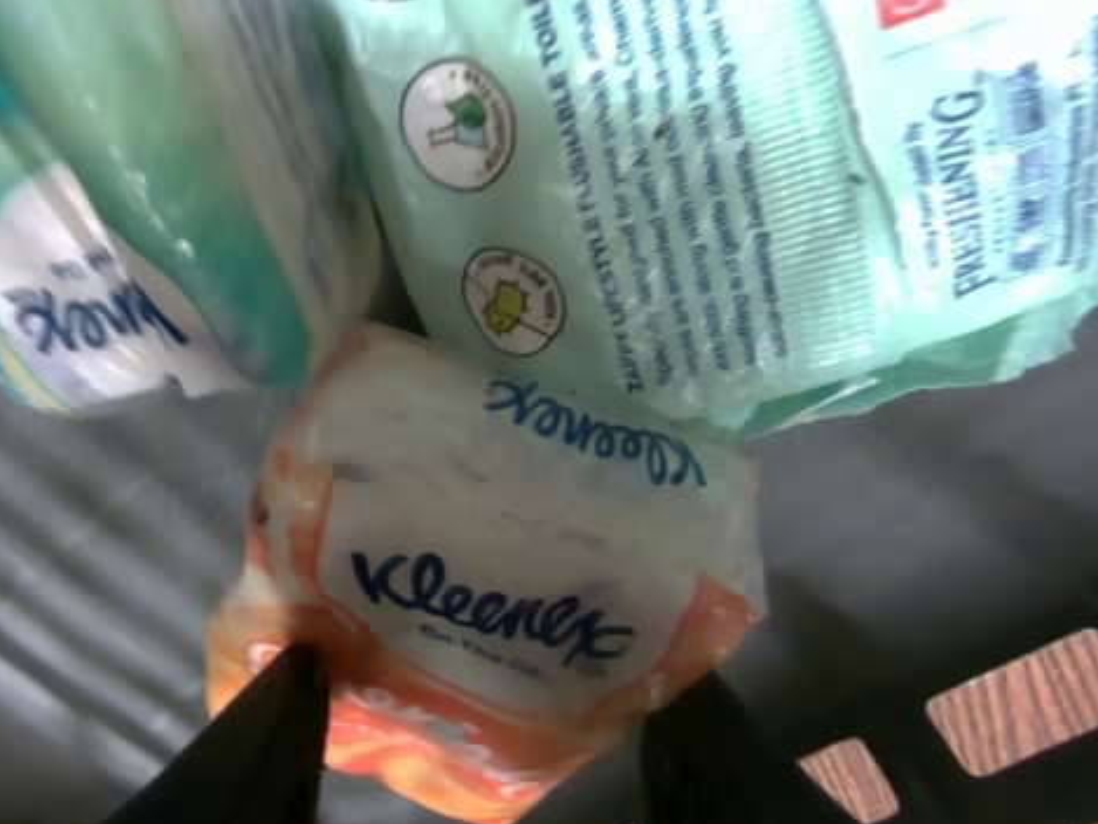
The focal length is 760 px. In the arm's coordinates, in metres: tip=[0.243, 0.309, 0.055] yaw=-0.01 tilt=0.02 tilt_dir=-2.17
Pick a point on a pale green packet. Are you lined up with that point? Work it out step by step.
Pale green packet: at (764, 207)
Where the gripper would land: (441, 687)
Error right in the image ≈ 0.029 m
Error up in the image ≈ 0.059 m
Image right, in the arm's axes = (cos(yaw), sin(yaw)) = (cos(-0.01), sin(-0.01)) = (1.000, -0.010)
Image up, in the arm's axes = (-sin(yaw), cos(yaw)) = (0.010, 1.000)
Move = error right × image right + error up × image up = 0.029 × (1.000, -0.010) + 0.059 × (0.010, 1.000) = (0.030, 0.059) m
Goal = tip + move = (0.243, 0.309) + (0.030, 0.059) = (0.273, 0.368) m
Length of the move = √(0.030² + 0.059²) = 0.066 m
Lined up (within 0.02 m)? 0.066 ≥ 0.02, so no
